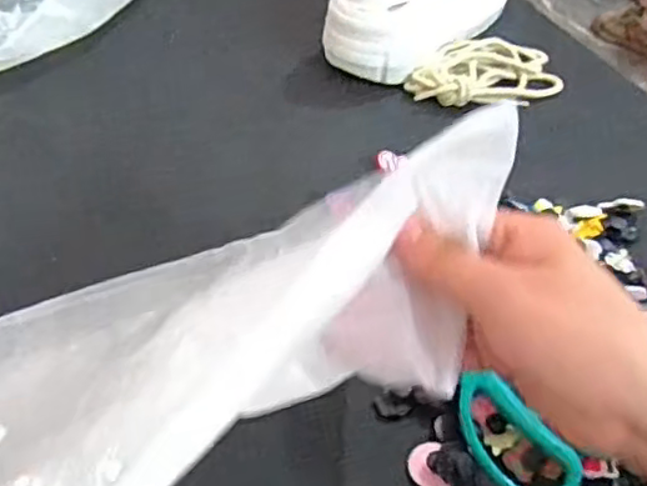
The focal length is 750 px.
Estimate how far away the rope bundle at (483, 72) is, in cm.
68.3
